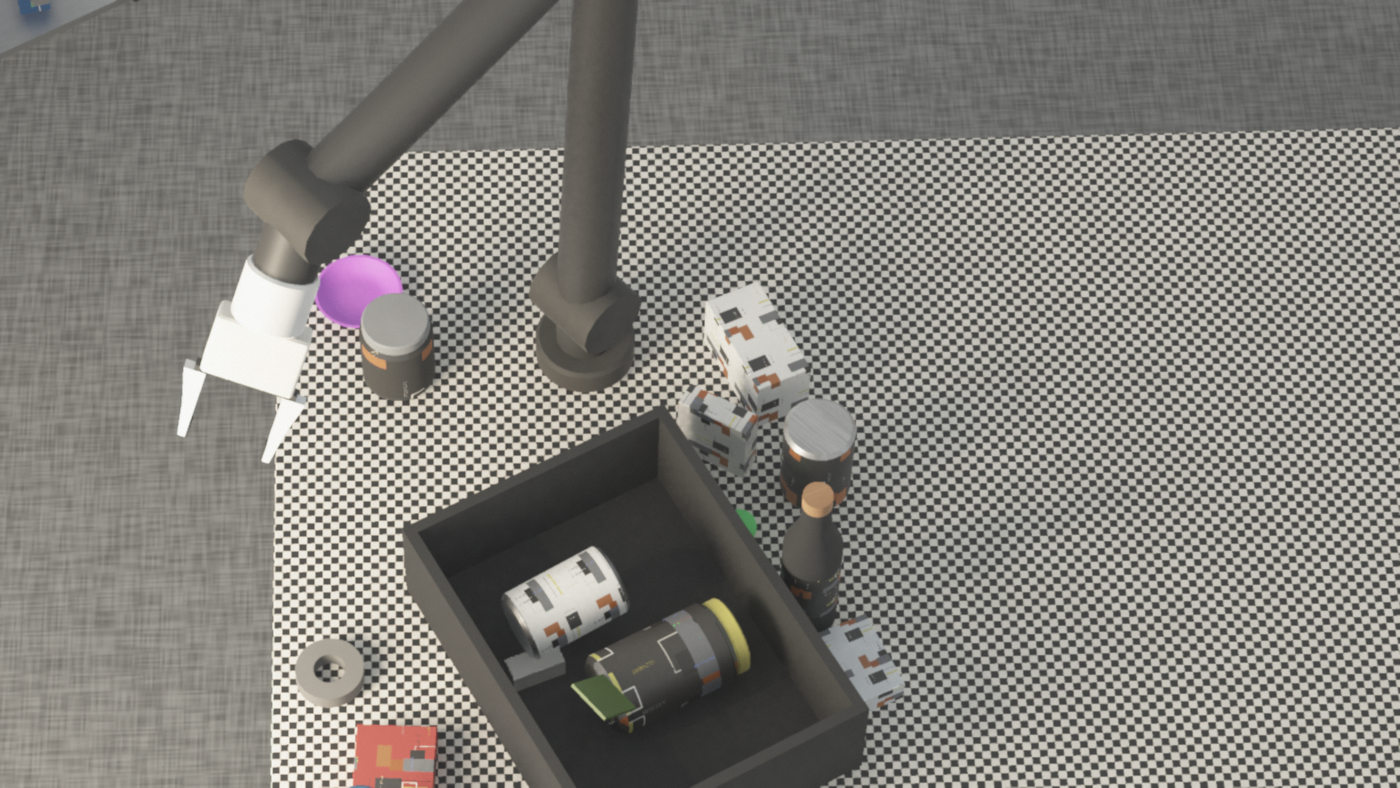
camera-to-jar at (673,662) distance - 3.70 meters.
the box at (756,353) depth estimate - 3.91 meters.
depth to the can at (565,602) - 3.72 meters.
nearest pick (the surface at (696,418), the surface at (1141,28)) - The surface at (696,418).
